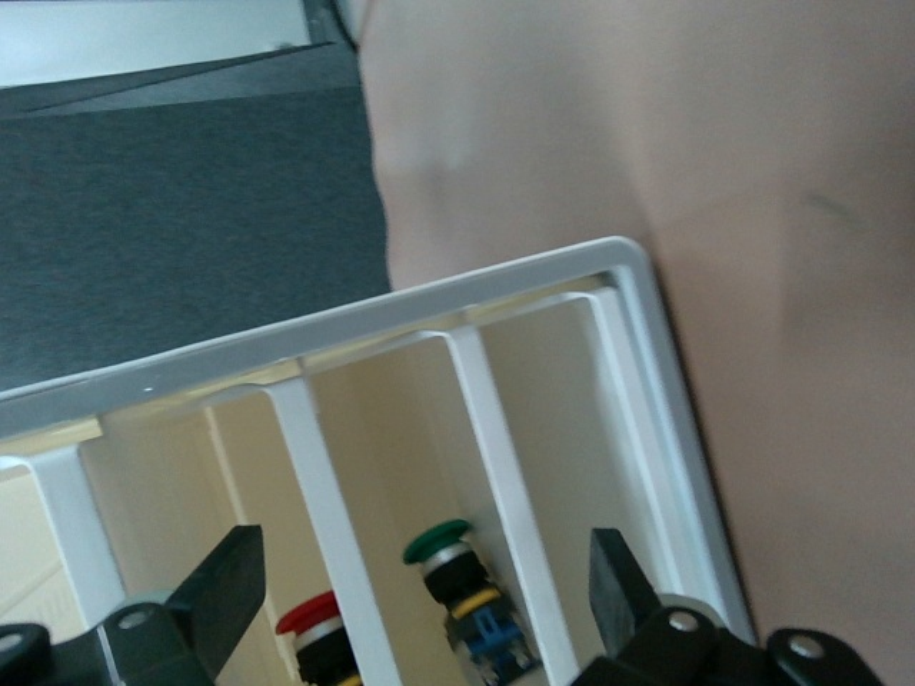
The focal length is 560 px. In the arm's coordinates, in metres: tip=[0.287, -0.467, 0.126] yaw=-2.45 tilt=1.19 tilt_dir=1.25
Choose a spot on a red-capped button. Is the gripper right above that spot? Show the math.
Red-capped button: pixel (316, 638)
Spot straight below the gripper: (748, 420)
Error right in the picture ≈ -0.051 m
Error up in the picture ≈ -0.101 m
Picture right, in the arm's axes = (cos(yaw), sin(yaw)) = (cos(-2.45), sin(-2.45)) = (-0.770, -0.638)
Picture up, in the arm's axes = (-sin(yaw), cos(yaw)) = (0.638, -0.770)
Move = error right · picture right + error up · picture up = -0.051 · (-0.770, -0.638) + (-0.101) · (0.638, -0.770) = (-0.025, 0.110) m
Goal = tip + move = (0.287, -0.467) + (-0.025, 0.110) = (0.262, -0.357) m
Length of the move = √((-0.025)² + 0.110²) = 0.113 m
Lined up (within 0.02 m)? 0.113 ≥ 0.02, so no
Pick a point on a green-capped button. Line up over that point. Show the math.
Green-capped button: pixel (463, 598)
Spot straight below the gripper: (748, 420)
Error right in the picture ≈ -0.038 m
Error up in the picture ≈ -0.097 m
Picture right, in the arm's axes = (cos(yaw), sin(yaw)) = (cos(-2.45), sin(-2.45)) = (-0.770, -0.638)
Picture up, in the arm's axes = (-sin(yaw), cos(yaw)) = (0.638, -0.770)
Move = error right · picture right + error up · picture up = -0.038 · (-0.770, -0.638) + (-0.097) · (0.638, -0.770) = (-0.033, 0.099) m
Goal = tip + move = (0.287, -0.467) + (-0.033, 0.099) = (0.254, -0.368) m
Length of the move = √((-0.033)² + 0.099²) = 0.104 m
Lined up to begin with (within 0.02 m)? 0.104 ≥ 0.02, so no
